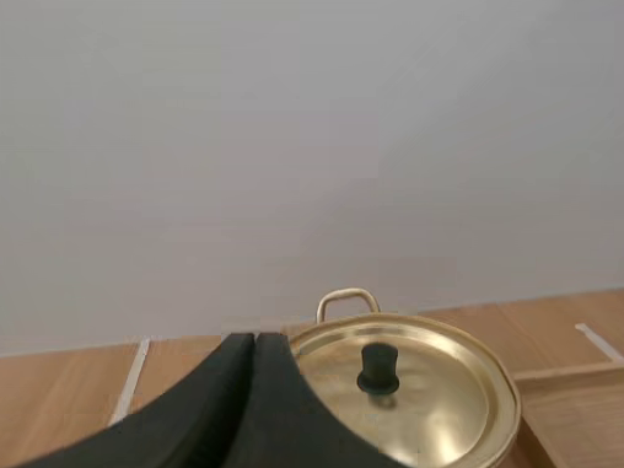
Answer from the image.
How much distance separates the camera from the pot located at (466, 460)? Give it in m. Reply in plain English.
The pot located at (466, 460) has a depth from the camera of 0.252 m.
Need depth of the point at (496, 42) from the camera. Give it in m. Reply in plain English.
The depth of the point at (496, 42) is 0.429 m.
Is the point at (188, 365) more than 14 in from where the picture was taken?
Yes.
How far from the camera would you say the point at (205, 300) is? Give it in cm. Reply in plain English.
The point at (205, 300) appears at a camera distance of 50.3 cm.
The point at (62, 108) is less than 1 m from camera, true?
Yes.
